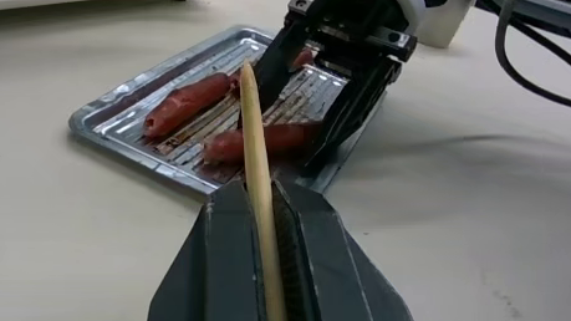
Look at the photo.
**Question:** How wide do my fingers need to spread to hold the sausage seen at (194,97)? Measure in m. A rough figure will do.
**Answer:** Approximately 0.02m.

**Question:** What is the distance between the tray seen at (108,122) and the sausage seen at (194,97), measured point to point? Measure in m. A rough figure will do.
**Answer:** The distance is about 0.05m.

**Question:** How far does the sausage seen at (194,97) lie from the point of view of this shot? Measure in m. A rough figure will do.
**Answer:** Roughly 0.29m from the viewpoint.

